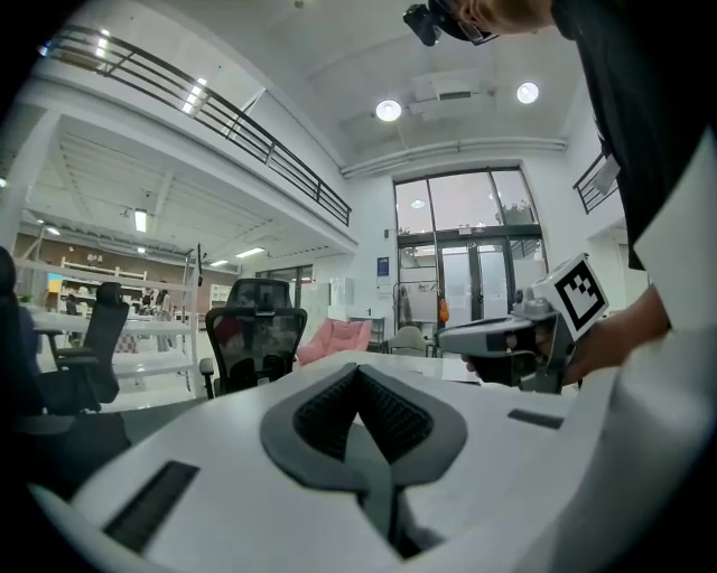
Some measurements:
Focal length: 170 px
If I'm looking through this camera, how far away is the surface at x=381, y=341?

It's 374.6 centimeters away.

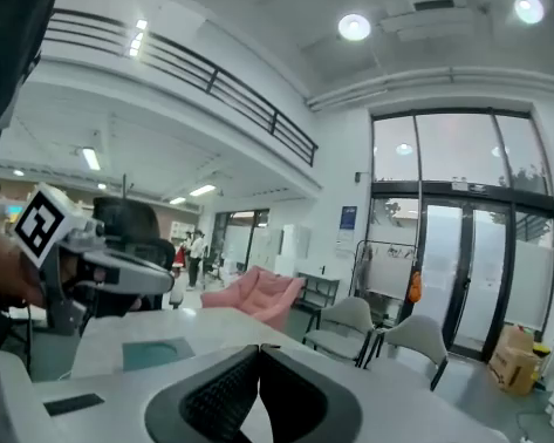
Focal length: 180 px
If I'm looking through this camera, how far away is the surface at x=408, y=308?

It's 241.4 centimeters away.

